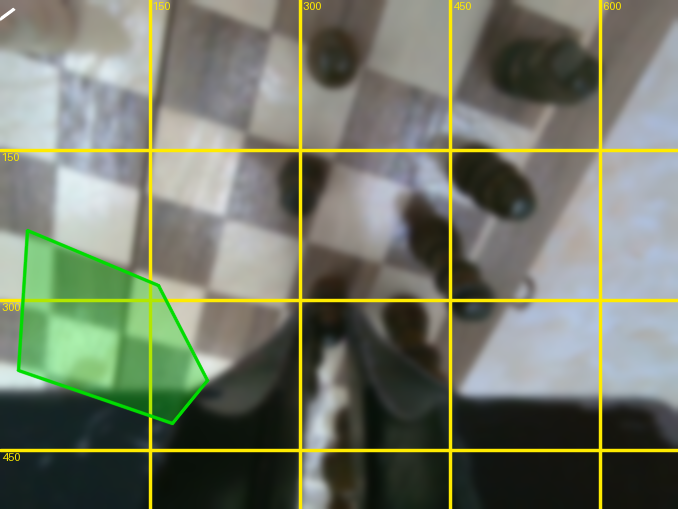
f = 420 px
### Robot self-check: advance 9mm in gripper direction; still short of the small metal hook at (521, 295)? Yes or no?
yes

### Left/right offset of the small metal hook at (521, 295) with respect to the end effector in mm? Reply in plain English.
82mm right, more or less.

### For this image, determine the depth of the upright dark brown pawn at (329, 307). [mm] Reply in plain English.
146mm from the camera.

